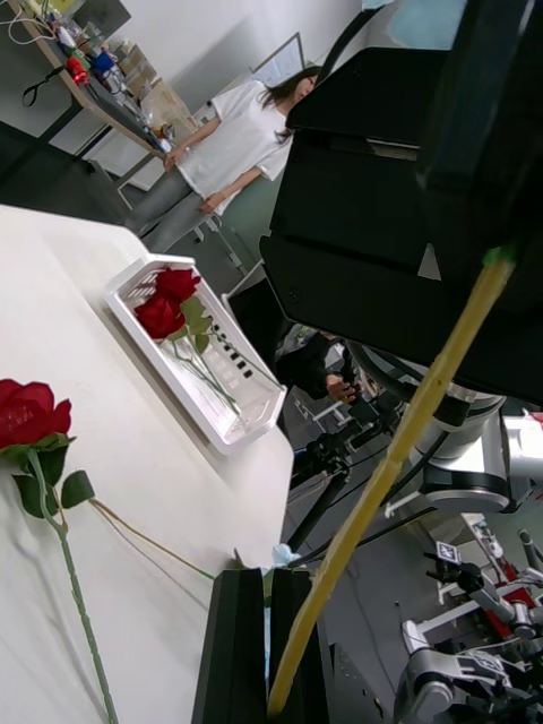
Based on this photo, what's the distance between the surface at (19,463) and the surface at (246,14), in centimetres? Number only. 351.4
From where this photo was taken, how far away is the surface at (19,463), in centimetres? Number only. 41.3
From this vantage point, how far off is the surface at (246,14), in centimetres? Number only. 294.4
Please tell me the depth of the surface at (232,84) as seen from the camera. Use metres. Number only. 3.416
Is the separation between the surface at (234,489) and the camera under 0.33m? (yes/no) no
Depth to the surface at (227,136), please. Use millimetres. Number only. 2321
